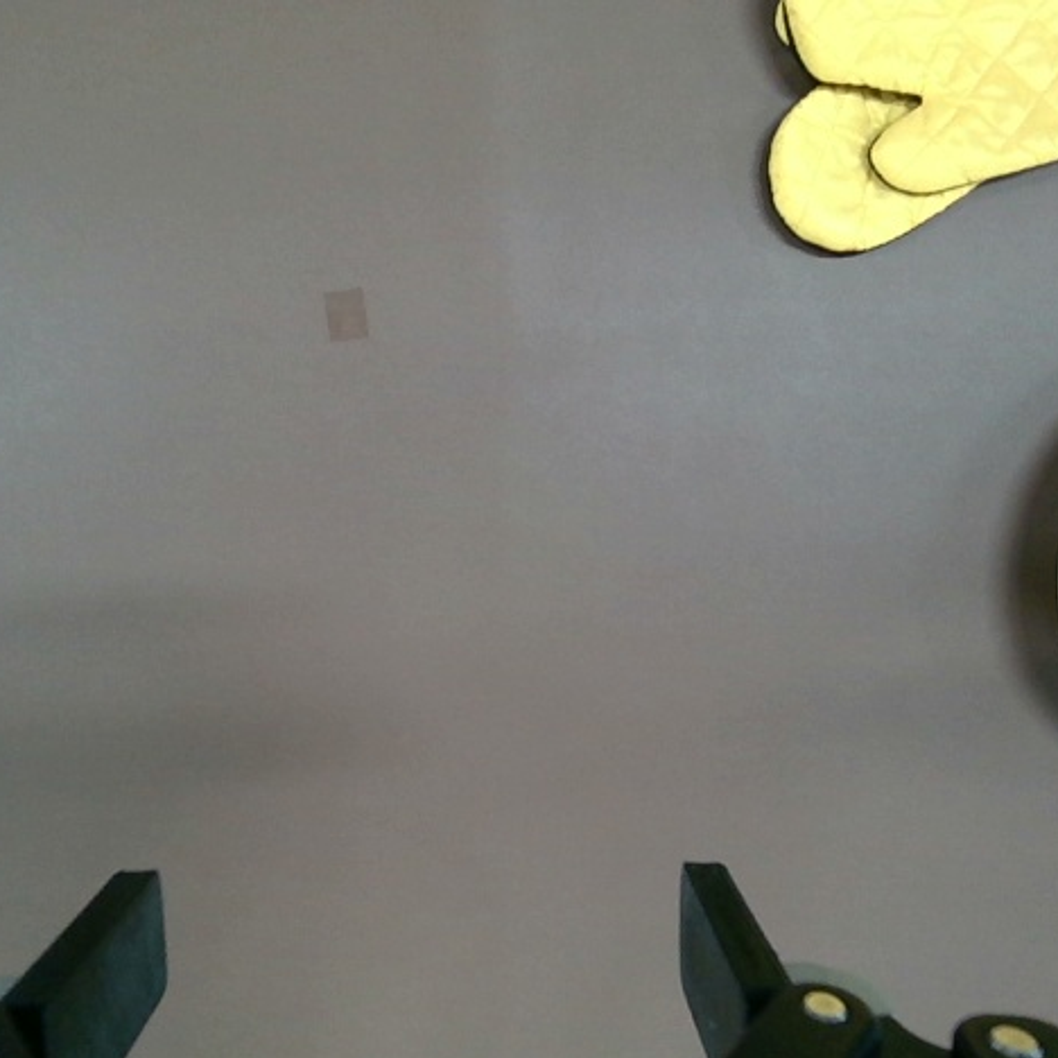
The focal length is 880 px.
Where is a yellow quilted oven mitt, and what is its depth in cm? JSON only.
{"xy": [828, 193], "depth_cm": 52.2}
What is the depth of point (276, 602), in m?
0.552
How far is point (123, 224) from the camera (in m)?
0.522
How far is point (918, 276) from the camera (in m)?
0.547
